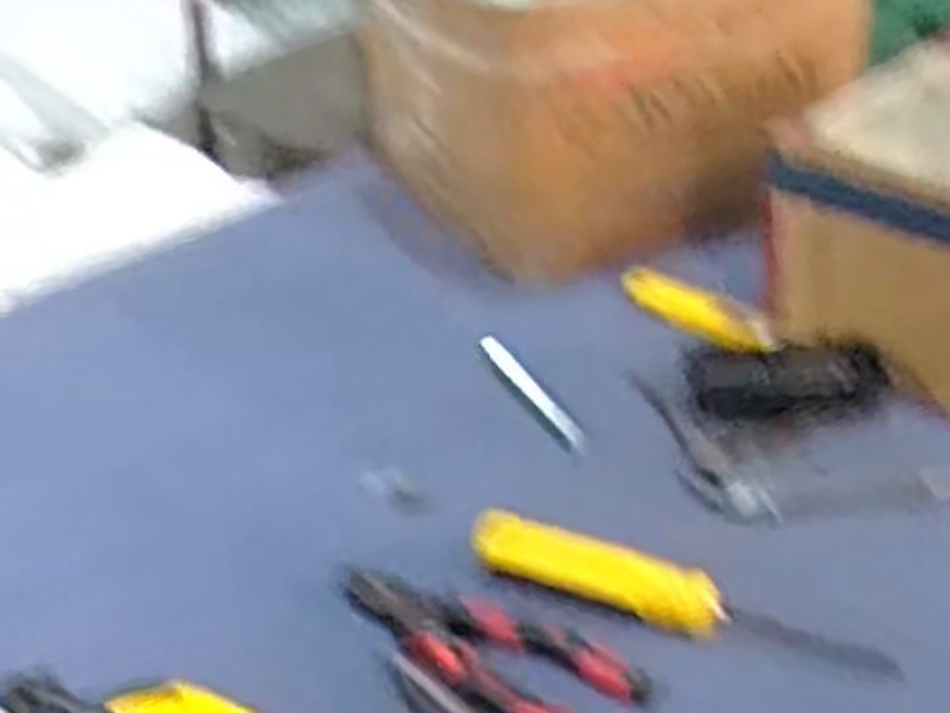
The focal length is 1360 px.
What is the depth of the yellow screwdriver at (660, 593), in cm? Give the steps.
Edges: (471, 534), (900, 668)
True span parallel to the image plane ≈ 20.6 cm
Span in the image = √((900 − 471)² + (668 − 534)²) = 449 px
Distance from the camera = focal length × true span ÷ span in the image = 1360 × 20.6 ÷ 449 = 62.4 cm
